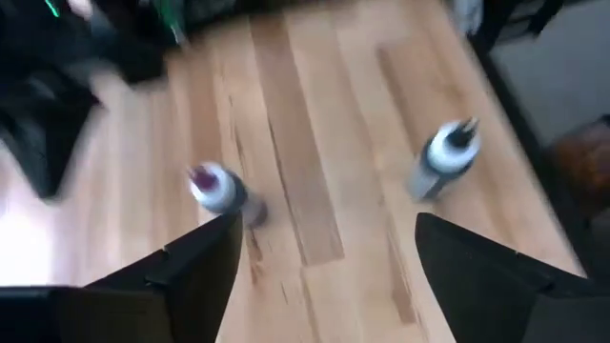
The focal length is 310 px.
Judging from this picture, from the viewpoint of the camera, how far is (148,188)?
1.079 ft

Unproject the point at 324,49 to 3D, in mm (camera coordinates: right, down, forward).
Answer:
(20, -144, 356)

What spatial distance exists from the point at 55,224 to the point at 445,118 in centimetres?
42.5

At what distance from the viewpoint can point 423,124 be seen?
12.19 inches

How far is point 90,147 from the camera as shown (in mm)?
356

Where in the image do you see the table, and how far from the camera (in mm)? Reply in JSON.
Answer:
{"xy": [315, 143], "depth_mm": 319}

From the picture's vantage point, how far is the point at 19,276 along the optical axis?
316 millimetres

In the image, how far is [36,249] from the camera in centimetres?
32.3

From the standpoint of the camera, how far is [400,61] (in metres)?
0.337

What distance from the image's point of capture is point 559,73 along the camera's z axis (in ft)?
3.728

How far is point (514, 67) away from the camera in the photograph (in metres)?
1.172

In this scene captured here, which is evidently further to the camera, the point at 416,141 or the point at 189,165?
the point at 189,165

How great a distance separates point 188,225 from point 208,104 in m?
0.139

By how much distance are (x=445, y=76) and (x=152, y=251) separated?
35.0cm

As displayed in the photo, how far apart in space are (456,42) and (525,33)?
0.852 ft

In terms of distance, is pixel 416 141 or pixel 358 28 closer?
pixel 416 141

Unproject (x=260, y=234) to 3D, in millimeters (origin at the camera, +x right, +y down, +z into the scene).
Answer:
(-45, 59, 297)
